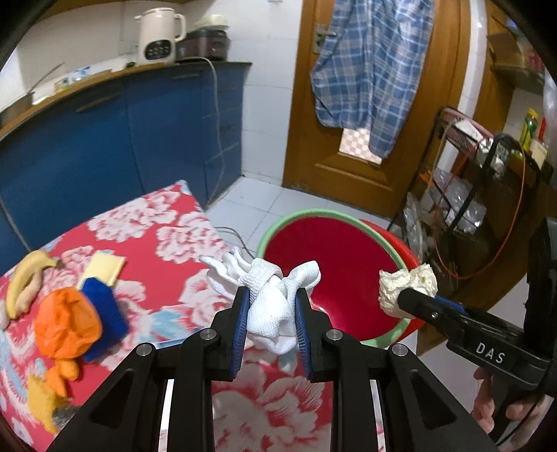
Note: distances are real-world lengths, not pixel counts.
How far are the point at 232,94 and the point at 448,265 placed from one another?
50.35 inches

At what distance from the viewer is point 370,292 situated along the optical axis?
386 mm

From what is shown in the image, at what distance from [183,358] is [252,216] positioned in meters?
1.131

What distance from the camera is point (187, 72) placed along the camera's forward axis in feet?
1.963

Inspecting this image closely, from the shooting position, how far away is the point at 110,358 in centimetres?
15.1

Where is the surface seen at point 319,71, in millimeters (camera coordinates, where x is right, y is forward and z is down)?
(226, 807, -820)

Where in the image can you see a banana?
(24, 277)

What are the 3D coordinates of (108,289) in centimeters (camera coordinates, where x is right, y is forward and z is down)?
(-16.7, 16.5, 5.2)

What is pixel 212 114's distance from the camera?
874 millimetres

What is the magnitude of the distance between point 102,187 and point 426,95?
1.387m

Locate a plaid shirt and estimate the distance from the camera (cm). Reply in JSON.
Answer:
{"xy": [369, 70], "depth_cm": 67.9}

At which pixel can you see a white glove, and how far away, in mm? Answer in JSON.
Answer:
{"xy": [268, 306], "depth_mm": 104}

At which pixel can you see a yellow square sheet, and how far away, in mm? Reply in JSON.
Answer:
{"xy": [102, 268], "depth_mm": 209}

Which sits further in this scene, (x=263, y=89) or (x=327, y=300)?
(x=263, y=89)

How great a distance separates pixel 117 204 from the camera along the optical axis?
22.76 inches

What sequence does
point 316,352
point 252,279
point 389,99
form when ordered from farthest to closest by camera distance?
point 389,99 → point 252,279 → point 316,352

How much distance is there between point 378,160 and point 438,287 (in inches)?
30.22

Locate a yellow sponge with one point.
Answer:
(44, 403)

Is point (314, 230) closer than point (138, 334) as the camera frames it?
No

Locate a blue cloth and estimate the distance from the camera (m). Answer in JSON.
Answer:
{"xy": [104, 302], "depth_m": 0.156}

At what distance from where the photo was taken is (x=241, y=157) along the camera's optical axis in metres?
1.334

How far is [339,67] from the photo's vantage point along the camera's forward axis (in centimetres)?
77.3

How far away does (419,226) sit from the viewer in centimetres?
68.3
